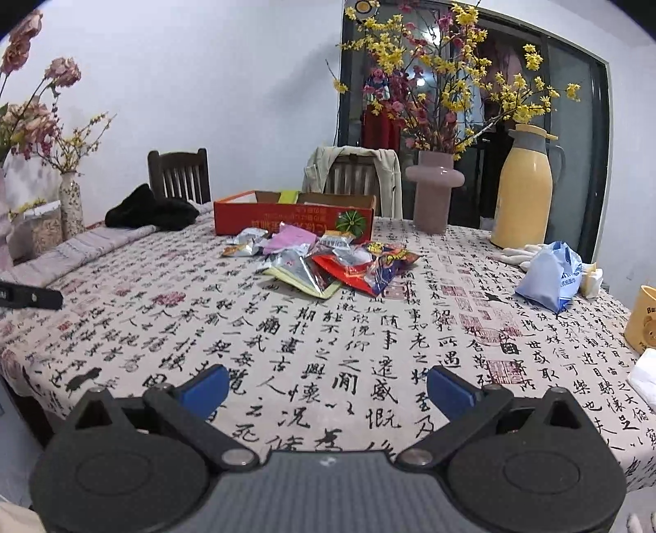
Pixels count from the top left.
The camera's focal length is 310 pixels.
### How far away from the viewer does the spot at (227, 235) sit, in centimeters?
Roughly 59.8 cm.

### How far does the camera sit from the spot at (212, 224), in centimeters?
69.4 cm from the camera.

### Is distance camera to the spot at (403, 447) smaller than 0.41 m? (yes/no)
yes

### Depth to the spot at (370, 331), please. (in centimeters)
Close to 29.2 cm.

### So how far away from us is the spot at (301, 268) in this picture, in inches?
14.7 in or so.

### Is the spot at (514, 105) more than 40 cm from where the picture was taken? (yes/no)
yes

